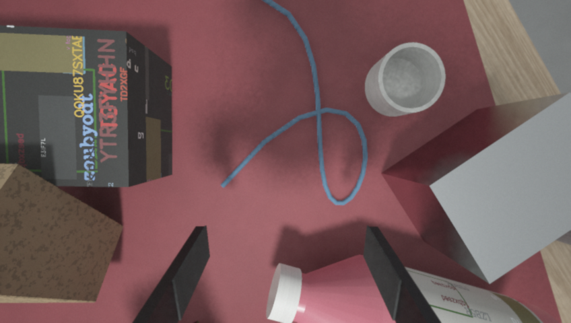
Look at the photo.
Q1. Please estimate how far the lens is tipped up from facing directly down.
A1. Approx. 5°

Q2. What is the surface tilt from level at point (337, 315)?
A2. Approx. 37°

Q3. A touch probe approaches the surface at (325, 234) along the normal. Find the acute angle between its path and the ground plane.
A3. Approx. 90°

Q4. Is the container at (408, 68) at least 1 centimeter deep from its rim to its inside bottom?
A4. Yes

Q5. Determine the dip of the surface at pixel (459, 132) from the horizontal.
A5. Approx. 90°

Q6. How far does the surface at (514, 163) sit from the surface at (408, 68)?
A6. Approx. 9 centimeters

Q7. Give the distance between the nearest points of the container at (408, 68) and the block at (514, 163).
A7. Approx. 3 centimeters

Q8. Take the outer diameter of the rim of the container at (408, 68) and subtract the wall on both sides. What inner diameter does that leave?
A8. Approx. 4 centimeters

